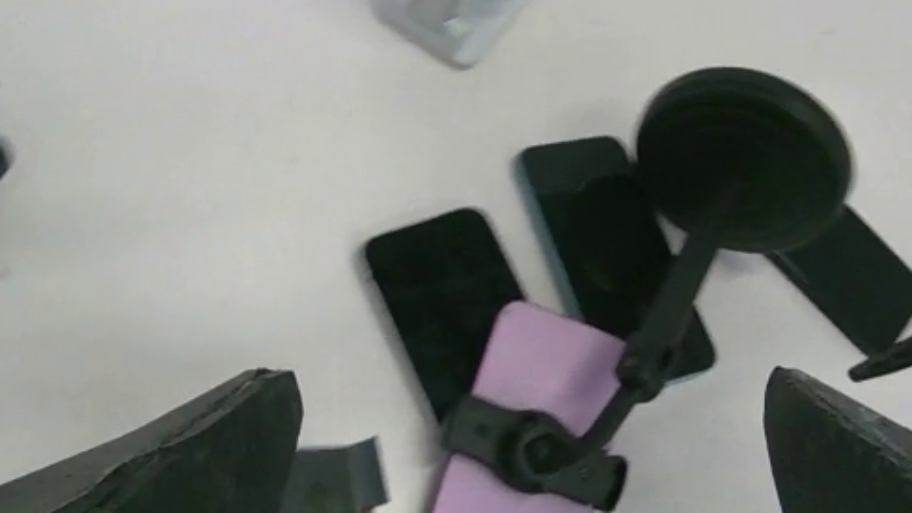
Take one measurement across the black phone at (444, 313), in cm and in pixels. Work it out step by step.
Real size ≈ 6.6 cm
Opposite edges: (397, 335), (516, 281)
Size in pixels = √((516 - 397)² + (335 - 281)²) = 131 px
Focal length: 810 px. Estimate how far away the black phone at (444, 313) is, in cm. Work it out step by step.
Depth = focal length · real size / size in pixels = 810 · 6.6 / 131 = 40.8 cm
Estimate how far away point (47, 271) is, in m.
0.35
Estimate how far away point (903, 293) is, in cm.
49.3
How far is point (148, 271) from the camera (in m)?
0.37
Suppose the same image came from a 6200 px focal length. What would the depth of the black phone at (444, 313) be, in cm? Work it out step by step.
Depth = focal length · real size / size in pixels = 6200 · 6.6 / 131 = 312.4 cm
